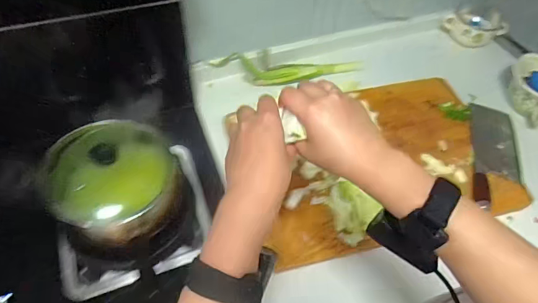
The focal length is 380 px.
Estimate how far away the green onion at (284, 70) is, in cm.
93.2
